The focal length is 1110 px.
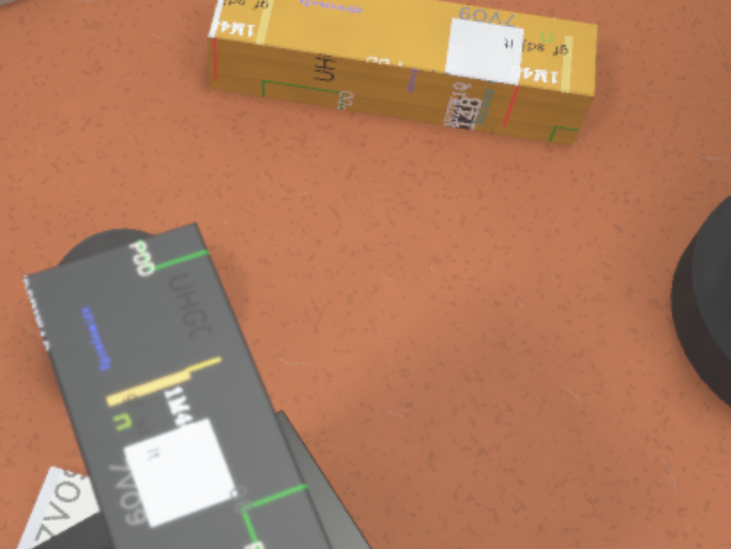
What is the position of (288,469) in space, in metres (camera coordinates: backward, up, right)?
(-0.207, -0.037, -0.014)

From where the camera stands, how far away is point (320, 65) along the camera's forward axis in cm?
53.8

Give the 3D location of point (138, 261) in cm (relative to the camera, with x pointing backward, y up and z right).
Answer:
(-22.5, 0.3, -4.7)

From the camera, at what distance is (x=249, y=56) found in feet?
1.768

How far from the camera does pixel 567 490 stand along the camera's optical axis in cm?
48.1

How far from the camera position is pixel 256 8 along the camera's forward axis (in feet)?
1.772

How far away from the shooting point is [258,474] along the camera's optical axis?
0.676ft

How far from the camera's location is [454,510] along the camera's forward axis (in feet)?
1.547

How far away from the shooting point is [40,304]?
0.218m

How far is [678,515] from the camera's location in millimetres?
481

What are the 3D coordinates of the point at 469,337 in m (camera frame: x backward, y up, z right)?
(-0.512, -0.029, 0.047)

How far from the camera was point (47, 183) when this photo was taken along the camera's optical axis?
1.736ft
